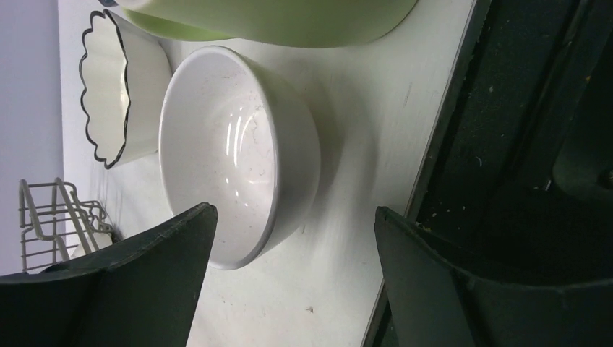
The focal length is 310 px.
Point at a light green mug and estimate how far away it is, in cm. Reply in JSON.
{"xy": [296, 23], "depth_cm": 10.1}
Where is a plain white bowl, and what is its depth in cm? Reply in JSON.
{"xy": [239, 141], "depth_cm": 21.0}
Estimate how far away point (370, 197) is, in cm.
15.5
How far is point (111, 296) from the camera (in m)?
0.071
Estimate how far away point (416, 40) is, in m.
0.132
